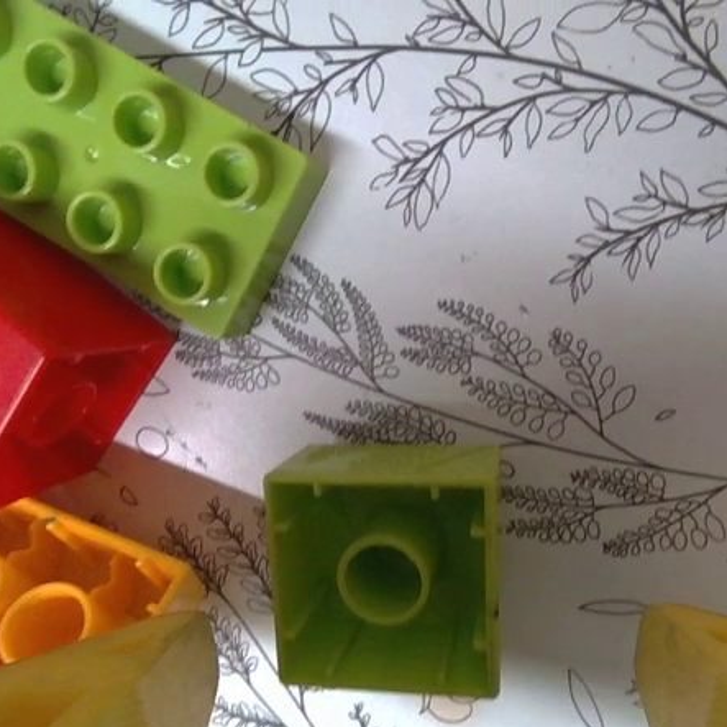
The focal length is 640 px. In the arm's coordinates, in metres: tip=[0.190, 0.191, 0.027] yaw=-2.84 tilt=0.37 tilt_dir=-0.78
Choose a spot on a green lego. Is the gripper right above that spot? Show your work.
Green lego: at (388, 568)
Spot straight below the gripper: (426, 637)
Gap right in the picture ≈ -0.007 m
Gap up in the picture ≈ 0.007 m
Picture right, in the arm's axes = (cos(yaw), sin(yaw)) = (cos(-2.84), sin(-2.84)) = (-0.955, -0.297)
Picture up, in the arm's axes = (-sin(yaw), cos(yaw)) = (0.297, -0.955)
Move = gap right × picture right + gap up × picture up = -0.007 × (-0.955, -0.297) + 0.007 × (0.297, -0.955) = (0.009, -0.005) m
Target = tip + move = (0.190, 0.191) + (0.009, -0.005) = (0.199, 0.186) m
Distance to move = √(0.009² + (-0.005)²) = 0.010 m
Lined up (within 0.02 m)? 0.010 < 0.02, so yes
